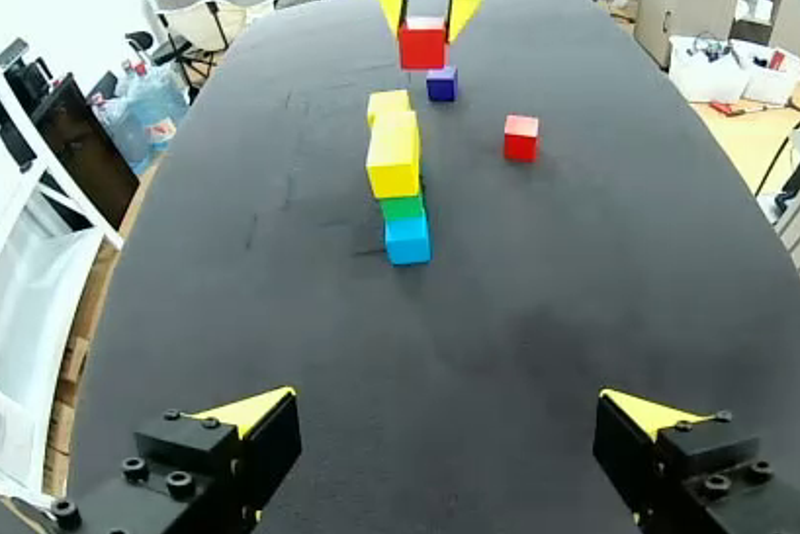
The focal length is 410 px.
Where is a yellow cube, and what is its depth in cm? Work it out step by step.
Pixel: (394, 159)
Edge pixels: (368, 155), (419, 155)
Size in the image = 419 − 368 = 51 px
Actual size ≈ 3.4 cm
Depth = focal length × actual size / size in the image = 410 × 3.4 / 51 = 27.3 cm
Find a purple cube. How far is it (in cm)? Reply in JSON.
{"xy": [441, 81], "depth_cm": 42.8}
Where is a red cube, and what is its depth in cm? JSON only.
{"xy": [423, 36], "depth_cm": 24.9}
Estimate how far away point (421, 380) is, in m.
0.27
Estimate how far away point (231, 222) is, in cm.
36.7
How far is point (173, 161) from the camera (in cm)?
44.2
